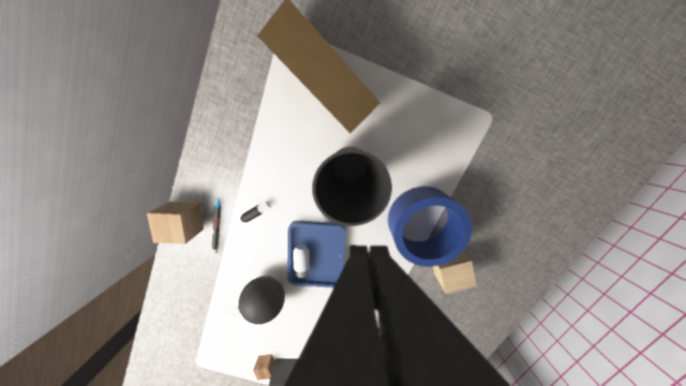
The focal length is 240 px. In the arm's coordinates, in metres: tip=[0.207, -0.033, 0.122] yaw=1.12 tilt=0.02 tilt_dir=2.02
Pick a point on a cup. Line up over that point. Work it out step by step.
Cup: at (352, 187)
Spot straight below the gripper: (353, 163)
Error right in the picture: about -0.001 m
Error up in the picture: about -0.027 m
Picture right, in the arm's axes = (cos(yaw), sin(yaw)) = (cos(1.12), sin(1.12)) = (0.436, 0.900)
Picture up, in the arm's axes = (-sin(yaw), cos(yaw)) = (-0.900, 0.436)
Move = error right * picture right + error up * picture up = -0.001 * (0.436, 0.900) + (-0.027) * (-0.900, 0.436) = (0.024, -0.013) m
New position = tip + move = (0.207, -0.033) + (0.024, -0.013) = (0.231, -0.046) m
Length of the move = sqrt(0.024^2 + (-0.013)^2) = 0.027 m
Lined up before the move (within 0.02 m)? 0.027 >= 0.02, so no
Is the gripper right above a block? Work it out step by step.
Block: at (317, 65)
Spot straight below the gripper: (353, 163)
Error right in the picture: about -0.037 m
Error up in the picture: about 0.106 m
Picture right, in the arm's axes = (cos(yaw), sin(yaw)) = (cos(1.12), sin(1.12)) = (0.436, 0.900)
Picture up, in the arm's axes = (-sin(yaw), cos(yaw)) = (-0.900, 0.436)
Move = error right * picture right + error up * picture up = -0.037 * (0.436, 0.900) + 0.106 * (-0.900, 0.436) = (-0.112, 0.013) m
New position = tip + move = (0.207, -0.033) + (-0.112, 0.013) = (0.095, -0.020) m
Length of the move = sqrt((-0.112)^2 + 0.013^2) = 0.113 m
Lined up (within 0.02 m)? 0.113 >= 0.02, so no
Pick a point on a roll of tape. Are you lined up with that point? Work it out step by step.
Roll of tape: at (438, 243)
Spot straight below the gripper: (353, 163)
Error right in the picture: about 0.123 m
Error up in the picture: about -0.112 m
Picture right, in the arm's axes = (cos(yaw), sin(yaw)) = (cos(1.12), sin(1.12)) = (0.436, 0.900)
Picture up, in the arm's axes = (-sin(yaw), cos(yaw)) = (-0.900, 0.436)
Move = error right * picture right + error up * picture up = 0.123 * (0.436, 0.900) + (-0.112) * (-0.900, 0.436) = (0.154, 0.062) m
New position = tip + move = (0.207, -0.033) + (0.154, 0.062) = (0.361, 0.029) m
Length of the move = sqrt(0.154^2 + 0.062^2) = 0.166 m
Lined up (within 0.02 m)? 0.166 >= 0.02, so no
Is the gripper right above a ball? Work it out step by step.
Ball: at (262, 300)
Spot straight below the gripper: (353, 163)
Error right in the picture: about -0.123 m
Error up in the picture: about -0.180 m
Picture right, in the arm's axes = (cos(yaw), sin(yaw)) = (cos(1.12), sin(1.12)) = (0.436, 0.900)
Picture up, in the arm's axes = (-sin(yaw), cos(yaw)) = (-0.900, 0.436)
Move = error right * picture right + error up * picture up = -0.123 * (0.436, 0.900) + (-0.180) * (-0.900, 0.436) = (0.108, -0.189) m
New position = tip + move = (0.207, -0.033) + (0.108, -0.189) = (0.315, -0.222) m
Length of the move = sqrt(0.108^2 + (-0.189)^2) = 0.218 m
Lined up (within 0.02 m)? 0.218 >= 0.02, so no
